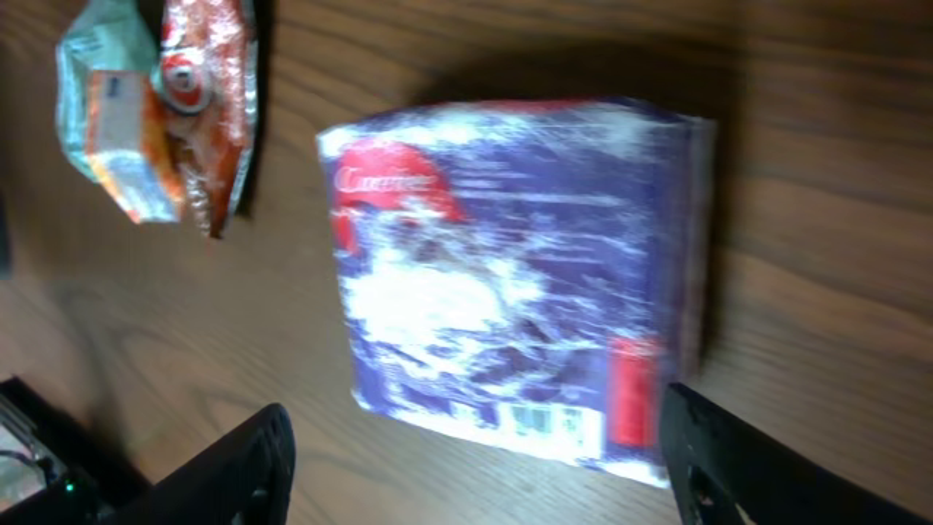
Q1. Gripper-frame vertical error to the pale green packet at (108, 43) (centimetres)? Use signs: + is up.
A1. 7.3

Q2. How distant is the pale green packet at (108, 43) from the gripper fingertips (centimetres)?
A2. 28.2

